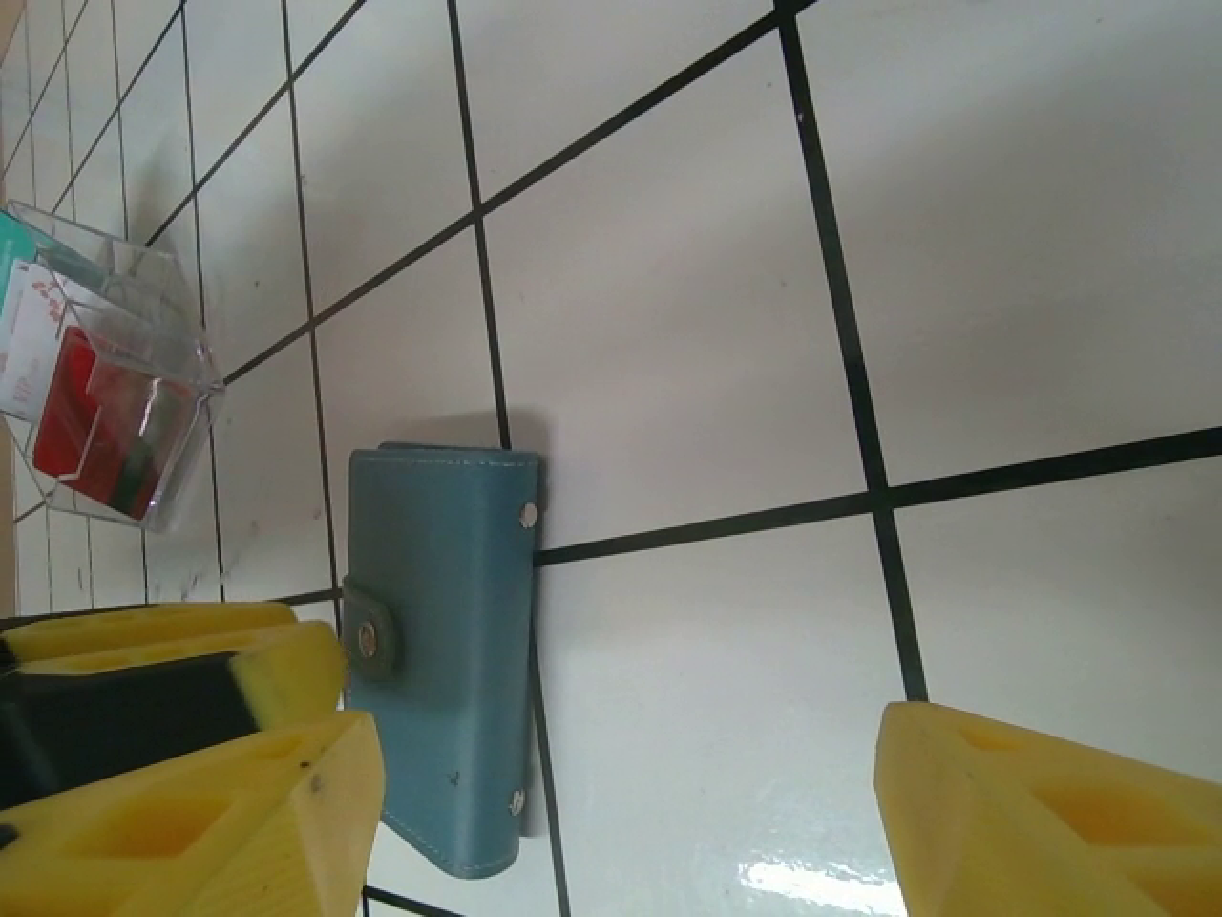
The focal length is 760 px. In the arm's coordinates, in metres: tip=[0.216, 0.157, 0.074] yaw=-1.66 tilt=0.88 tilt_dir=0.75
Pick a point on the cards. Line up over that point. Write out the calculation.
Cards: pixel (86, 409)
Going straight down, the gripper lands at: (856, 665)
Gap right in the picture: about -0.327 m
Gap up in the picture: about 0.082 m
Picture right, in the arm's axes = (cos(yaw), sin(yaw)) = (cos(-1.66), sin(-1.66)) = (-0.089, -0.996)
Picture up, in the arm's axes = (-sin(yaw), cos(yaw)) = (0.996, -0.089)
Move = gap right * picture right + gap up * picture up = -0.327 * (-0.089, -0.996) + 0.082 * (0.996, -0.089) = (0.111, 0.318) m
New position = tip + move = (0.216, 0.157) + (0.111, 0.318) = (0.327, 0.475) m
Length of the move = sqrt(0.111^2 + 0.318^2) = 0.337 m
Lined up to begin with (within 0.02 m)? 0.337 >= 0.02, so no
